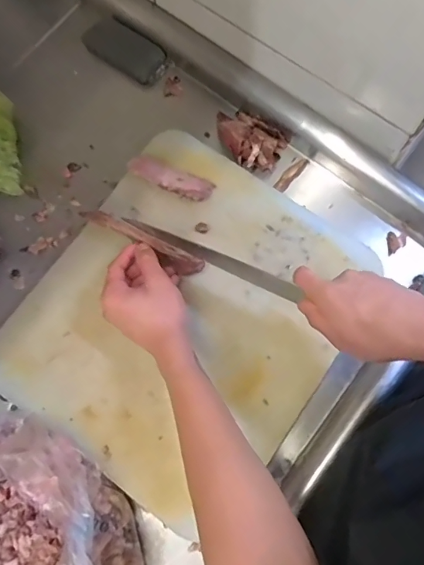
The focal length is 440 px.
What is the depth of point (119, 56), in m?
0.625
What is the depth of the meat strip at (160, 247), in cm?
53.6
